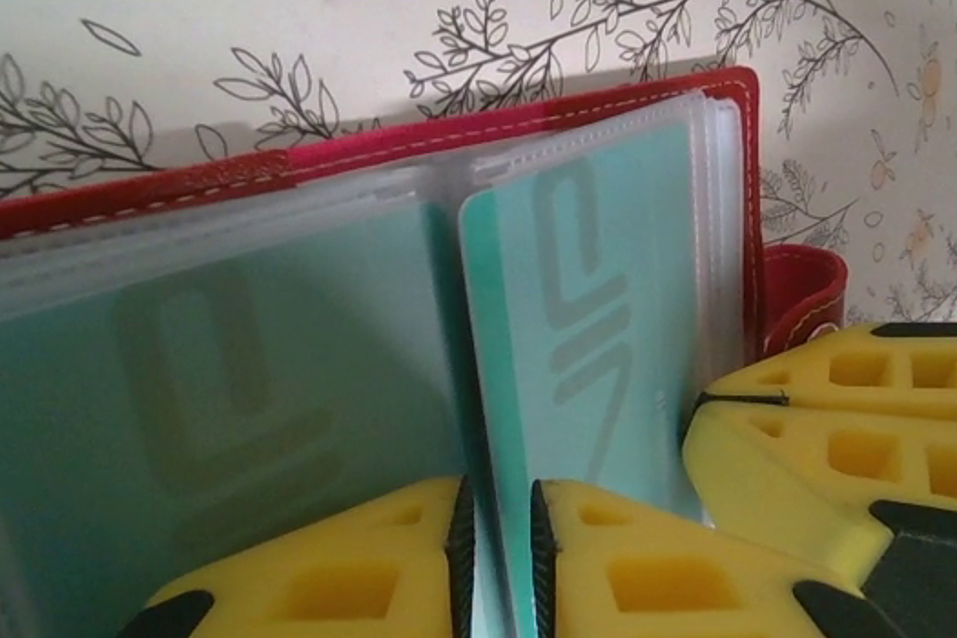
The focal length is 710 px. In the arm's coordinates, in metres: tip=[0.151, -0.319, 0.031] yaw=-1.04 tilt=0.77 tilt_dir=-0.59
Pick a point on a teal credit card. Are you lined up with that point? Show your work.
Teal credit card: pixel (578, 248)
Spot straight below the gripper: (474, 494)
Error right in the picture ~ 0.018 m
Error up in the picture ~ 0.033 m
Picture right, in the arm's axes = (cos(yaw), sin(yaw)) = (cos(-1.04), sin(-1.04)) = (0.506, -0.862)
Picture up, in the arm's axes = (-sin(yaw), cos(yaw)) = (0.862, 0.506)
Move = error right * picture right + error up * picture up = 0.018 * (0.506, -0.862) + 0.033 * (0.862, 0.506) = (0.038, 0.001) m
Goal = tip + move = (0.151, -0.319) + (0.038, 0.001) = (0.189, -0.318) m
Length of the move = sqrt(0.038**2 + 0.001**2) = 0.038 m
Lined up (within 0.02 m)? 0.038 >= 0.02, so no
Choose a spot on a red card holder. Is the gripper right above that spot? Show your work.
Red card holder: pixel (793, 285)
Spot straight below the gripper: (474, 494)
Error right in the picture ~ 0.092 m
Error up in the picture ~ 0.017 m
Picture right, in the arm's axes = (cos(yaw), sin(yaw)) = (cos(-1.04), sin(-1.04)) = (0.506, -0.862)
Picture up, in the arm's axes = (-sin(yaw), cos(yaw)) = (0.862, 0.506)
Move = error right * picture right + error up * picture up = 0.092 * (0.506, -0.862) + 0.017 * (0.862, 0.506) = (0.061, -0.071) m
Goal = tip + move = (0.151, -0.319) + (0.061, -0.071) = (0.212, -0.390) m
Length of the move = sqrt(0.061**2 + (-0.071)**2) = 0.094 m
Lined up (within 0.02 m)? 0.094 >= 0.02, so no
